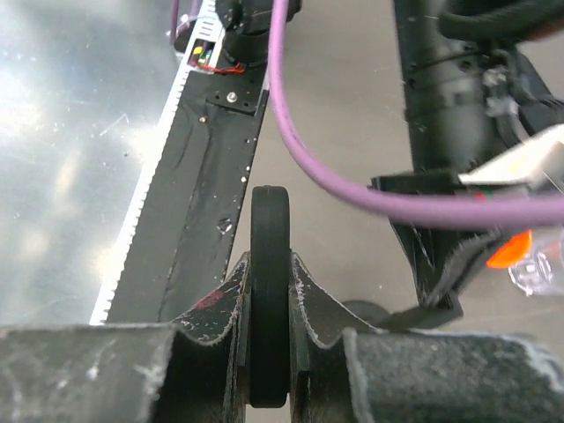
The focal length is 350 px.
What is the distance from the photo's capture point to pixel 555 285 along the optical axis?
0.46 metres

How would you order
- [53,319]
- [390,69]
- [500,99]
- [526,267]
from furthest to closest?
[390,69] → [526,267] → [53,319] → [500,99]

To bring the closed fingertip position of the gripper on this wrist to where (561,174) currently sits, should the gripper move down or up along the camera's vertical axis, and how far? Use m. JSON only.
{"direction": "up", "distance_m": 0.034}

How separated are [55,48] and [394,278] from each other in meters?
0.55

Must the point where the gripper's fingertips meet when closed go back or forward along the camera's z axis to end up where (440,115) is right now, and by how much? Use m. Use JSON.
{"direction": "forward", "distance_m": 0.032}

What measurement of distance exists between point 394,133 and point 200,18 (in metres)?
0.34

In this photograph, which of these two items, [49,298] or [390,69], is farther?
[390,69]

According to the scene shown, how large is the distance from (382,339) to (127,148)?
46.1 centimetres

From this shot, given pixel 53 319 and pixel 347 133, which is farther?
pixel 347 133

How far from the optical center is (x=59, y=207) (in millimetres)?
403

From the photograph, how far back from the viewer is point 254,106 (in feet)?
1.56

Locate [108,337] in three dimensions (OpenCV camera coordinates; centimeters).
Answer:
(-1.7, 1.2, 3.4)

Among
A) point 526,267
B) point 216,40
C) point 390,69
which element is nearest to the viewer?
point 526,267

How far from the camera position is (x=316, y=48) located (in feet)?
1.76

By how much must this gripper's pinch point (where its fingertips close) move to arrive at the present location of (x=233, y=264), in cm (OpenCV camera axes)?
(-5.5, 4.1, 26.8)

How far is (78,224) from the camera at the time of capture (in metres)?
0.40

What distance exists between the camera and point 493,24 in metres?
0.15

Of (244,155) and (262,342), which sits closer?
(262,342)

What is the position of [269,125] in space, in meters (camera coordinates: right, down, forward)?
(-0.018, -0.123, 0.480)

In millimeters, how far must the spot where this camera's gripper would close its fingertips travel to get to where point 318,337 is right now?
82

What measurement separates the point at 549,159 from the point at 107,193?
424mm

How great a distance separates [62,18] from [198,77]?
21.1 cm

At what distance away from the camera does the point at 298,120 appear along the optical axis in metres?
0.49

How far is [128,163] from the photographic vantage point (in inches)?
16.94

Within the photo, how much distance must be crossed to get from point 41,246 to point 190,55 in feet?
1.04

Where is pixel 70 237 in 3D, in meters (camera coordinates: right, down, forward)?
(-0.243, 0.027, 0.395)

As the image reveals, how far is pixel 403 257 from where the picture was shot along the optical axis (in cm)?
45.2
